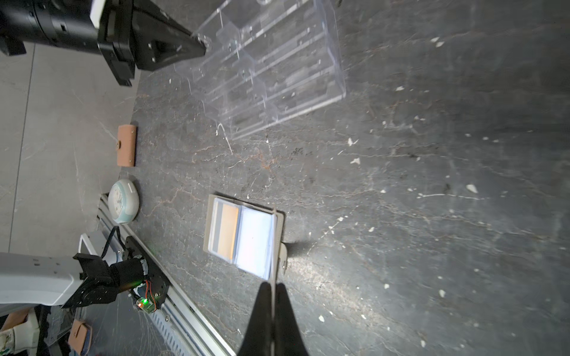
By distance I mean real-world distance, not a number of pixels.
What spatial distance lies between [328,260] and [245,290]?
0.524ft

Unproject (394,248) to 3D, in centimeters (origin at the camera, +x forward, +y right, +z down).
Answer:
(23.1, 13.9, 7.6)

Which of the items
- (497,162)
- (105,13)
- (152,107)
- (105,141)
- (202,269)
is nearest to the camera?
(497,162)

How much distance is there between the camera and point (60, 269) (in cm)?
35.2

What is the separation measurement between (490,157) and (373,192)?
0.108 meters

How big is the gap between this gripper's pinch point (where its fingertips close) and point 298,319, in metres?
0.241

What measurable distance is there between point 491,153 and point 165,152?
53.7 centimetres

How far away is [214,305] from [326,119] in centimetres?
36.4

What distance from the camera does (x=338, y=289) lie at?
0.858ft

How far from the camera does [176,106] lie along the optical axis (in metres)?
0.448

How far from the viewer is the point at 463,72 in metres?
0.204

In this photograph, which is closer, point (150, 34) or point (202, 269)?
point (150, 34)

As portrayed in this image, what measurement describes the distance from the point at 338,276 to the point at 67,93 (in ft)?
2.386

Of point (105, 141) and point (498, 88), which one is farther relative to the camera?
point (105, 141)

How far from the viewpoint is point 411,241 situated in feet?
0.733

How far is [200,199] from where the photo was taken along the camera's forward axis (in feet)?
1.311

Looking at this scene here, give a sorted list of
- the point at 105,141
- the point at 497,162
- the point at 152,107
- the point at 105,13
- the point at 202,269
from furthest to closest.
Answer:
the point at 105,141 > the point at 152,107 > the point at 202,269 > the point at 105,13 > the point at 497,162

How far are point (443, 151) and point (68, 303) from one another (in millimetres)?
617

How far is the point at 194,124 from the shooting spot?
415mm

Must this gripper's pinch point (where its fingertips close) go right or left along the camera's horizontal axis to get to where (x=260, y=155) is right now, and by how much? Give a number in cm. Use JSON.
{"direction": "left", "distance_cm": 2.4}

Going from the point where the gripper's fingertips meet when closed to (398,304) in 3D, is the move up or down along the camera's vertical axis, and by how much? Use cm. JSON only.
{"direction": "down", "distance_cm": 8.4}

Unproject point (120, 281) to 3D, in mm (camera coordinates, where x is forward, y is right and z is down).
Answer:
(424, -329, 204)

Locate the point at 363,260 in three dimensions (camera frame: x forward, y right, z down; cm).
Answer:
(24.7, 11.0, 9.5)

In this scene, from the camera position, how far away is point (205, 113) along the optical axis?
39.8cm

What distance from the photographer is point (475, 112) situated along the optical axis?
7.83 inches

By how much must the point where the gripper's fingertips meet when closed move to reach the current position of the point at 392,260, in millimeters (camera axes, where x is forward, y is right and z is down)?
(136, 136, 38)

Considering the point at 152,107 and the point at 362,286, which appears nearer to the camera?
the point at 362,286
